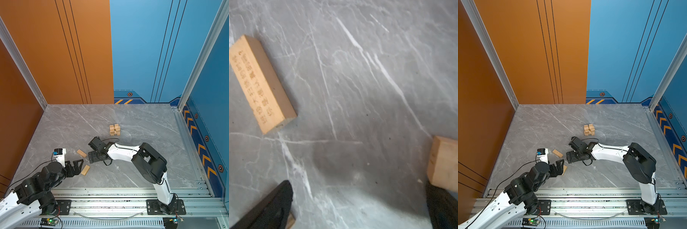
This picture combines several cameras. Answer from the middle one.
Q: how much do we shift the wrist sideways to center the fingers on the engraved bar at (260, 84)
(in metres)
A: Maybe 0.076 metres to the left.
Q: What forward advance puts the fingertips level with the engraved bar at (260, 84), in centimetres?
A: Around 4.9 centimetres forward.
